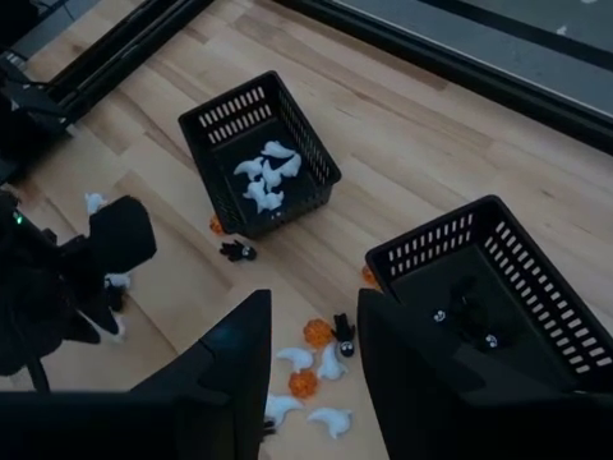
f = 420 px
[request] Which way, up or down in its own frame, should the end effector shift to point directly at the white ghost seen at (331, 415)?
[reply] Down
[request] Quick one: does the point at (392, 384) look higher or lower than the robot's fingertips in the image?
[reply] Lower
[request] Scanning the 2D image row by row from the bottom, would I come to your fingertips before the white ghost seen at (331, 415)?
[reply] No
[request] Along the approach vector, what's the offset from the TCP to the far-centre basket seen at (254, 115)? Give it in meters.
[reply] Approx. 0.378 meters
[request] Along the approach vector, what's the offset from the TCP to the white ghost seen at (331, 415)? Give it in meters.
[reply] Approx. 0.156 meters
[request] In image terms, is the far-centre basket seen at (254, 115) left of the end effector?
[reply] Yes
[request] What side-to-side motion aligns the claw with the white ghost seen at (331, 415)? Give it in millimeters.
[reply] 33 millimeters to the right
